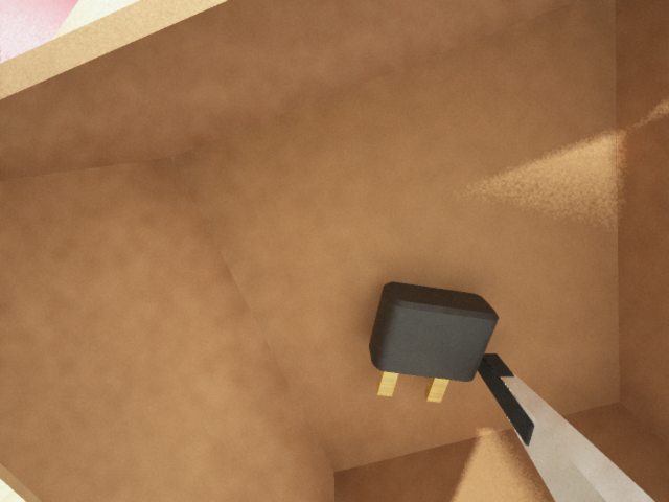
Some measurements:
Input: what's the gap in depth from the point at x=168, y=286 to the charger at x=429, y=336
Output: 2.8 cm
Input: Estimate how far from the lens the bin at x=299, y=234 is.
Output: 11.6 cm
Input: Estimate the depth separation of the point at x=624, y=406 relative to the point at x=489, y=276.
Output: 2.3 cm
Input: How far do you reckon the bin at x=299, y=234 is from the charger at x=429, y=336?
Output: 6.1 cm
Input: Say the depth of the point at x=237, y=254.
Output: 11.9 cm
